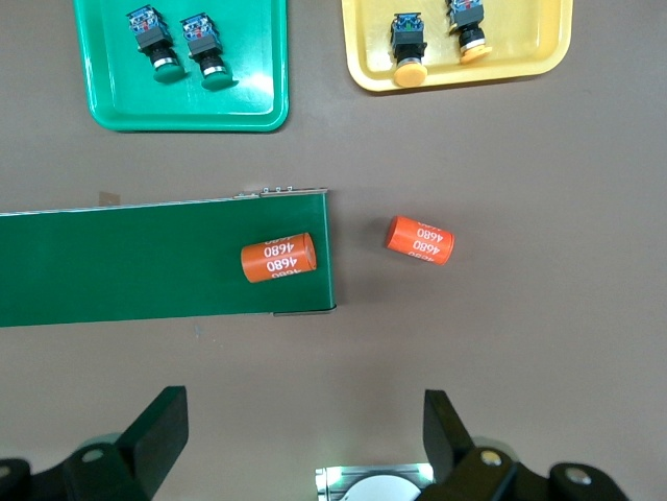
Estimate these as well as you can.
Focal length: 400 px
Prompt: Who's farther from the camera here, pixel (118, 312) or pixel (254, 467)?
Response: pixel (254, 467)

Prompt: Does pixel (582, 284) appear closer to the camera than pixel (250, 19) in this picture? Reply YES or NO.
Response: NO

Prompt: What's the distance to pixel (628, 209) from the camera position (cm)?
Response: 55.0 cm

Prompt: Can you tell how far pixel (447, 267) is from the camera (cm)?
Response: 57.8 cm

